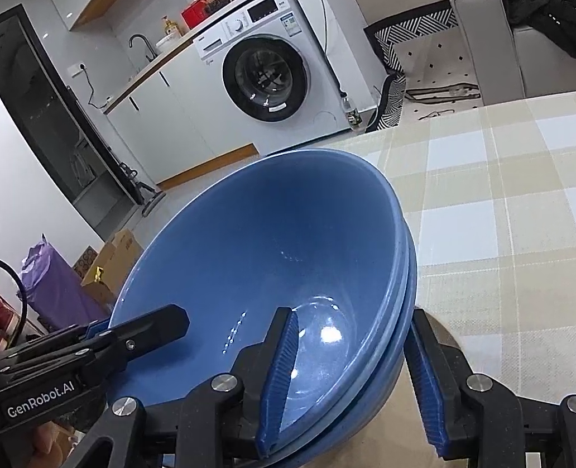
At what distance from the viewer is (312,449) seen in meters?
0.095

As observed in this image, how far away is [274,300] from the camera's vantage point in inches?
8.52

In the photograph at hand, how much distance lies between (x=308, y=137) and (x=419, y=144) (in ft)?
5.316

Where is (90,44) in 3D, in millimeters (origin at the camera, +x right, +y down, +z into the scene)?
(-1939, -1713, 2444)

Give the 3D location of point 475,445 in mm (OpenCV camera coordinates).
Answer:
(39, 48, 57)

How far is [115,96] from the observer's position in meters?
2.447

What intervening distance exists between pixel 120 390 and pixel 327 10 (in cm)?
182.1

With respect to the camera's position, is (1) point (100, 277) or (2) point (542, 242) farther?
(1) point (100, 277)

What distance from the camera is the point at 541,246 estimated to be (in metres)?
0.249

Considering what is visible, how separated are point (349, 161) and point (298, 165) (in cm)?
4.1

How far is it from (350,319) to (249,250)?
0.268 ft

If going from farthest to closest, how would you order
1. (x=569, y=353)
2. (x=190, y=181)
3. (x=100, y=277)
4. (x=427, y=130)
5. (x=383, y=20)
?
1. (x=190, y=181)
2. (x=383, y=20)
3. (x=100, y=277)
4. (x=427, y=130)
5. (x=569, y=353)

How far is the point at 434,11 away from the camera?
1.707m

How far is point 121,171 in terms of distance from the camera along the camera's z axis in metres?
2.816

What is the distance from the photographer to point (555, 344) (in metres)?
0.185

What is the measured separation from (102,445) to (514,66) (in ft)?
5.410

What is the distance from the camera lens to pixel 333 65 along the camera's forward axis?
5.578 ft

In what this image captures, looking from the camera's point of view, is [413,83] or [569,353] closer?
[569,353]

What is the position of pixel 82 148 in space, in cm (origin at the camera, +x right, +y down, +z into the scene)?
(-236.2, -92.6, 327.3)

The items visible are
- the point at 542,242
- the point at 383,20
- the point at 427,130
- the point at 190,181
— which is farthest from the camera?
the point at 190,181

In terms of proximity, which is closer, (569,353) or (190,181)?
(569,353)

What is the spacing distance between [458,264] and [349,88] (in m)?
1.711

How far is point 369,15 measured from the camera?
191.9 centimetres
